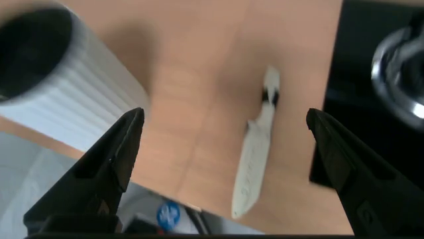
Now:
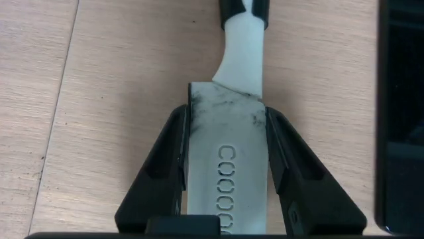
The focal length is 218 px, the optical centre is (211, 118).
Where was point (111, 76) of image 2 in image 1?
[227, 109]
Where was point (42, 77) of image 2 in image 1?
[205, 106]
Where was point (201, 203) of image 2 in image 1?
[251, 152]
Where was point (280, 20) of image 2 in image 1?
[290, 99]
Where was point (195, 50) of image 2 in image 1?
[256, 105]
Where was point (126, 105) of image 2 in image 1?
[230, 119]
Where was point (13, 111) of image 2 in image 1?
[195, 115]
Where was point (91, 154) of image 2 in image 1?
[217, 132]
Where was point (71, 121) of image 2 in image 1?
[212, 121]
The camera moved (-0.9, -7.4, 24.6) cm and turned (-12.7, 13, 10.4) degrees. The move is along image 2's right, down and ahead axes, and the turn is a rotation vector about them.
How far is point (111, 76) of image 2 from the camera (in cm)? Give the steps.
Same point in image 1: (227, 109)
Lens distortion: small
Corrected for the turn = (227, 109) rotated by (12.7, -13, -10.4) degrees = (170, 61)
Parallax in x = 170 - 111 = 59 px
Pixels from centre = 170 - 211 = -41 px
Depth = (focal length * move right - pixels from centre * move ahead) / parallax = (218 * (-0.9) - (-41) * 24.6) / 59 = (-196.2 - (-1008.6)) / 59 = 812.4 / 59 = 13.8 cm
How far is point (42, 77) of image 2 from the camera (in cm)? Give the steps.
Same point in image 1: (205, 106)
Lens distortion: small
Corrected for the turn = (205, 106) rotated by (12.7, -13, -10.4) degrees = (146, 61)
Parallax in x = 146 - 42 = 104 px
Pixels from centre = 146 - 211 = -65 px
Depth = (focal length * move right - pixels from centre * move ahead) / parallax = (218 * (-0.9) - (-65) * 24.6) / 104 = (-196.2 - (-1599)) / 104 = 1402.8 / 104 = 13.5 cm
